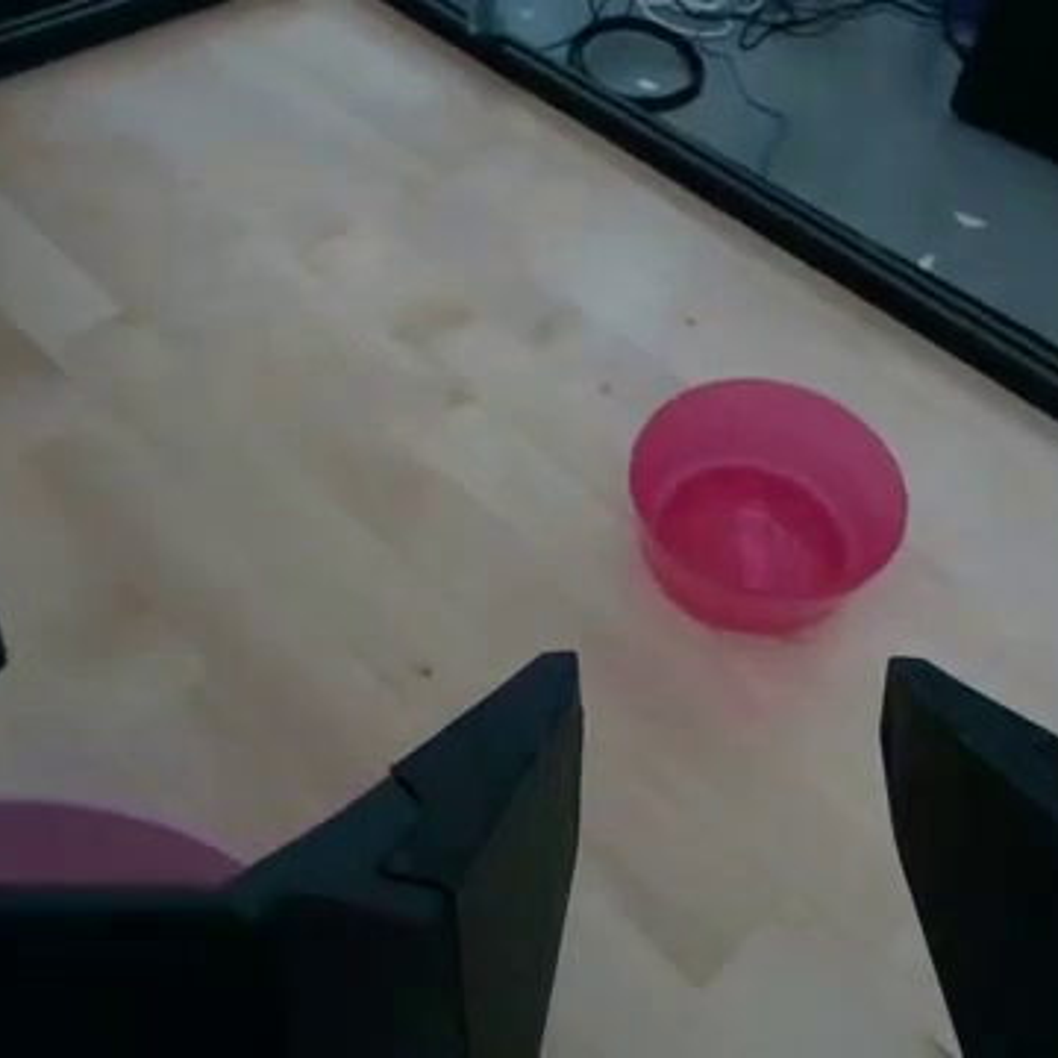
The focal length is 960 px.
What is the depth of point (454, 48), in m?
0.660
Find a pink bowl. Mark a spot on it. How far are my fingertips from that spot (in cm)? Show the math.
Where the fingertips would meet: at (730, 699), depth ≈ 10.9 cm
Pink bowl: at (768, 495), depth ≈ 45.1 cm
Forward = object depth - fingertip depth = 45.1 - 10.9 = 34.2 cm
Right of the fingertips ≈ 5.1 cm
Down from the fingertips ≈ -3.8 cm
Distance = sqrt(forward^2 + right^2 + down^2) = sqrt(34.2^2 + 5.1^2 + (-3.8)^2) = 34.8 cm
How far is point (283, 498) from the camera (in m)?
0.431
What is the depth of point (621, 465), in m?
0.460
